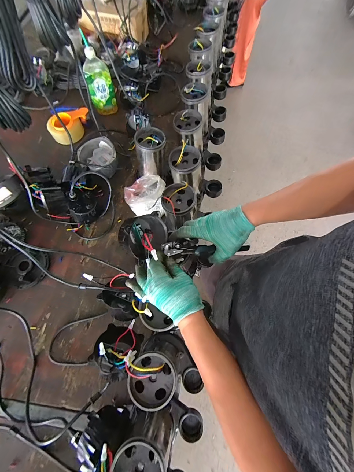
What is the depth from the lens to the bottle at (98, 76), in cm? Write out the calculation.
Edge pixels: (79, 27), (105, 115)
Actual span across the view ≈ 35.3 cm
Apparent span = √((105 - 79)² + (115 - 27)²) = 92 px
Focal length ≈ 200 px
Depth = focal length × actual span / apparent span = 200 × 35.3 / 92 = 76.7 cm
